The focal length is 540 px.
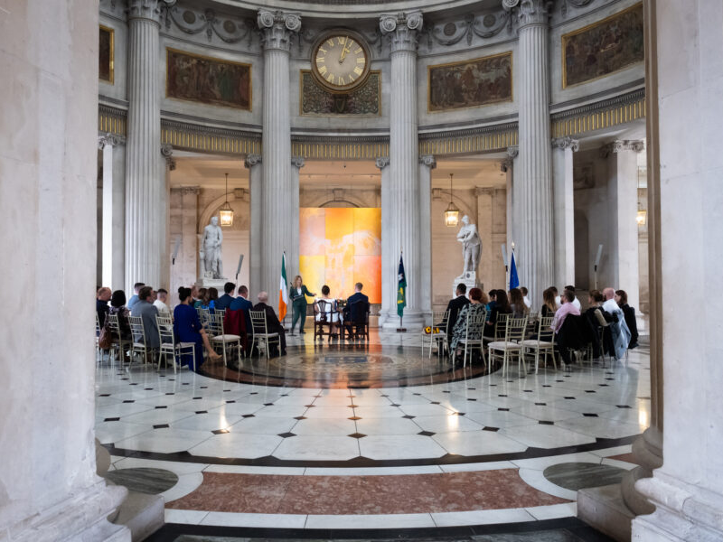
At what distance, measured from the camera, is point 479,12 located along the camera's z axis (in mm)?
15471

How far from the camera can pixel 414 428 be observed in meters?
4.86

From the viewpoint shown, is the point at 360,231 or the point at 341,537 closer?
the point at 341,537

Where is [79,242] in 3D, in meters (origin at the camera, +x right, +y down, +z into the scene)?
(-1.17, -0.12, 2.23)

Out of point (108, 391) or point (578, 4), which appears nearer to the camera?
point (108, 391)

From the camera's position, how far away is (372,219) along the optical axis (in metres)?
20.6

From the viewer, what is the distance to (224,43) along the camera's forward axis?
15408 millimetres

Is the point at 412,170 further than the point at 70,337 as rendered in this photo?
Yes

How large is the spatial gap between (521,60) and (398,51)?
348 cm

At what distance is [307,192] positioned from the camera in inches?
897

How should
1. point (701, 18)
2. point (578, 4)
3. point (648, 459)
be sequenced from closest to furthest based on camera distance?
point (701, 18)
point (648, 459)
point (578, 4)

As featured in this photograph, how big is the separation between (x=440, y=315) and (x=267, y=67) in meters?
10.4

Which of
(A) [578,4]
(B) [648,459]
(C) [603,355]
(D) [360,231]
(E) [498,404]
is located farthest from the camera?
(D) [360,231]

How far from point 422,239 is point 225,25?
8.33m

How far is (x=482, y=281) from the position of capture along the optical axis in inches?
886

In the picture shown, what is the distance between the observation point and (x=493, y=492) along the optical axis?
3.31 meters

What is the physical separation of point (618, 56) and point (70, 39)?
45.0 feet

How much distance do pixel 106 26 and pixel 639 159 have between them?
1713cm

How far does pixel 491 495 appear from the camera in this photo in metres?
3.27

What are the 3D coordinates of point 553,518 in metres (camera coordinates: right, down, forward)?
(1.03, 1.33, 2.92)

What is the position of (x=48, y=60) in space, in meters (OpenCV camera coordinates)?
(-1.21, -0.82, 2.08)

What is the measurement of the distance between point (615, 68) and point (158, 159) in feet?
37.8

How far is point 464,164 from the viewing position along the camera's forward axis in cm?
1937
